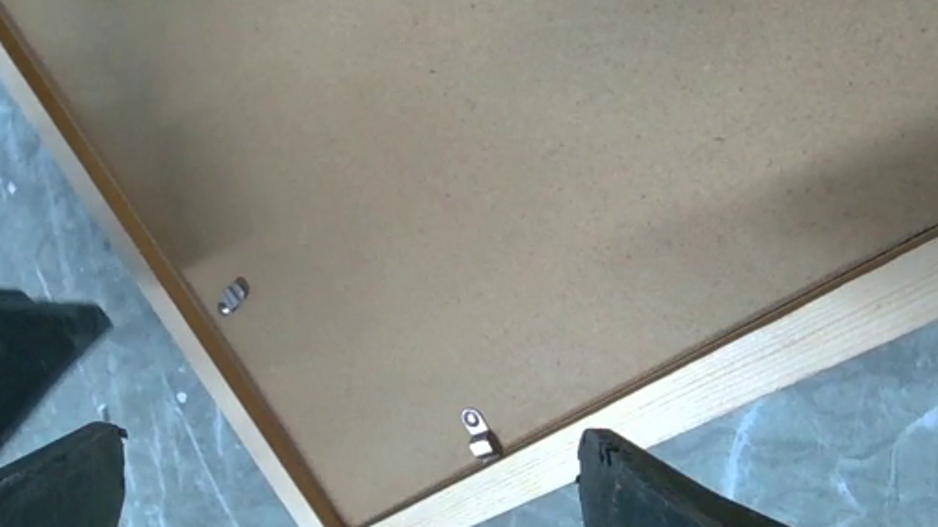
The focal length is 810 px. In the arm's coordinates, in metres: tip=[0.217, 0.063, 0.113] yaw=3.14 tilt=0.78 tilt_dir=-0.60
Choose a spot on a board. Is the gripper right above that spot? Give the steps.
Board: at (597, 154)
Where the gripper would land: (598, 274)
Gap right in the image: about -0.004 m
Gap up in the image: about 0.032 m
Image right, in the arm's axes = (cos(yaw), sin(yaw)) = (cos(3.14), sin(3.14)) = (-1.000, 0.002)
Image up, in the arm's axes = (-sin(yaw), cos(yaw)) = (-0.002, -1.000)
Move = gap right * image right + gap up * image up = -0.004 * (-1.000, 0.002) + 0.032 * (-0.002, -1.000) = (0.004, -0.032) m
Target = tip + move = (0.217, 0.063) + (0.004, -0.032) = (0.221, 0.031) m
Length of the move = sqrt(0.004^2 + (-0.032)^2) = 0.032 m
Lined up (within 0.02 m)? 0.032 >= 0.02, so no
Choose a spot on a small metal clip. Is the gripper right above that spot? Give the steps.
Small metal clip: at (482, 438)
Where the gripper would land: (598, 274)
Gap right in the image: about -0.032 m
Gap up in the image: about -0.066 m
Image right, in the arm's axes = (cos(yaw), sin(yaw)) = (cos(3.14), sin(3.14)) = (-1.000, 0.002)
Image up, in the arm's axes = (-sin(yaw), cos(yaw)) = (-0.002, -1.000)
Move = gap right * image right + gap up * image up = -0.032 * (-1.000, 0.002) + (-0.066) * (-0.002, -1.000) = (0.032, 0.066) m
Target = tip + move = (0.217, 0.063) + (0.032, 0.066) = (0.249, 0.129) m
Length of the move = sqrt(0.032^2 + 0.066^2) = 0.073 m
Lined up (within 0.02 m)? 0.073 >= 0.02, so no
